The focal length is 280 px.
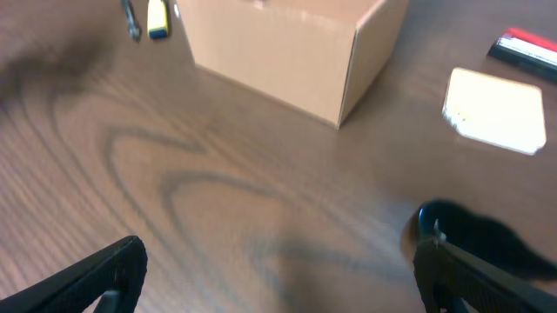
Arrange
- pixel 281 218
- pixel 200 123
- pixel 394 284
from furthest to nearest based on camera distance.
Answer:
1. pixel 200 123
2. pixel 281 218
3. pixel 394 284

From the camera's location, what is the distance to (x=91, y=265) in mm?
74

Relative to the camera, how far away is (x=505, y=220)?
0.688 ft

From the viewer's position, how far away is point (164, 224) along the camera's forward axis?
0.22m

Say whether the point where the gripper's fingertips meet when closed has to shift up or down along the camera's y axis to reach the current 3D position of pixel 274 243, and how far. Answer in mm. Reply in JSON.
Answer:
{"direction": "down", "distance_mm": 30}

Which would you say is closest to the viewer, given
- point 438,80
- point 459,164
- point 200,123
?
point 459,164

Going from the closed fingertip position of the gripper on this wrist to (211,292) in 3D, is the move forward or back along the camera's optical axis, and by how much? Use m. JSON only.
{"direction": "forward", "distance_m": 0.096}

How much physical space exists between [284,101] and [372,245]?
0.16 m

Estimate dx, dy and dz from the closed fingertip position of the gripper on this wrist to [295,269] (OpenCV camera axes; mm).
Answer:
(14, 45, 102)

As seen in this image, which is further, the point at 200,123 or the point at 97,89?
the point at 97,89

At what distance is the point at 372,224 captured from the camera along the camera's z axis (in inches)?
8.37

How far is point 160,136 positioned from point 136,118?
0.04 meters

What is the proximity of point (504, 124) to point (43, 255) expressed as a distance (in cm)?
39.4

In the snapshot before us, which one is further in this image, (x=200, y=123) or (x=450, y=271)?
(x=200, y=123)

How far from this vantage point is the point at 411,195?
0.23 m

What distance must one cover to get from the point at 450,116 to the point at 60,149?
37.7 centimetres

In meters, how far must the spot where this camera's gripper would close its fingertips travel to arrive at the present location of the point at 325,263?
0.12

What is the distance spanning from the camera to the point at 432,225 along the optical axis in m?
0.19

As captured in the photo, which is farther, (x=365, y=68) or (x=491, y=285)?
(x=365, y=68)

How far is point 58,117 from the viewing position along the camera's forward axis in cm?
29.9

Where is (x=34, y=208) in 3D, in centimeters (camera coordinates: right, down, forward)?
(-20.4, 4.5, 23.6)

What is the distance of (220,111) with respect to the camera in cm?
29.2

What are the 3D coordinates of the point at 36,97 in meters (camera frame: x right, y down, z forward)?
(-0.275, -0.066, 0.321)

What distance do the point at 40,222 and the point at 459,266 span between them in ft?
0.94

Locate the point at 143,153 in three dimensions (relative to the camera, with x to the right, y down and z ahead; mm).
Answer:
(-125, -2, 265)

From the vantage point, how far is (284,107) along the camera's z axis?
0.955 feet

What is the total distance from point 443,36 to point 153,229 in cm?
39.3
